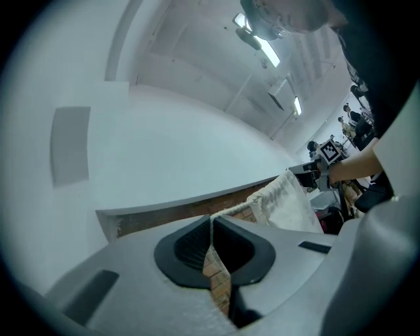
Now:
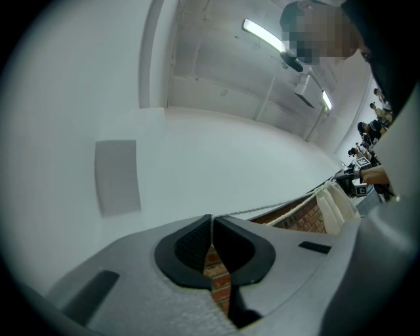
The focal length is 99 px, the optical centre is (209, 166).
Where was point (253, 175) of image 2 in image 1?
[210, 158]
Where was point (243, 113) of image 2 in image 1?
[214, 103]
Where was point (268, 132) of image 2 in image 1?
[234, 124]
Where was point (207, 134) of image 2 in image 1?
[171, 116]
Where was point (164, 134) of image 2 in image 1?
[125, 110]
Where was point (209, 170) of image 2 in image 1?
[165, 148]
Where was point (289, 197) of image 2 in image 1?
[242, 181]
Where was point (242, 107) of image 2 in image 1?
[214, 97]
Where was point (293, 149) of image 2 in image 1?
[255, 143]
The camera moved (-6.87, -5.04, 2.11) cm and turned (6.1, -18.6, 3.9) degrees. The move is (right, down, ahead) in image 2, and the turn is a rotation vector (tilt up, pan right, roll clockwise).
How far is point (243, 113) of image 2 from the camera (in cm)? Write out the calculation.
In image 1: (214, 103)
Lens distortion: too large to triangulate
Depth: about 171.7 cm
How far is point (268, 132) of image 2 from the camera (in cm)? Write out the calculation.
In image 1: (234, 124)
Lens distortion: too large to triangulate
Depth: about 141.8 cm
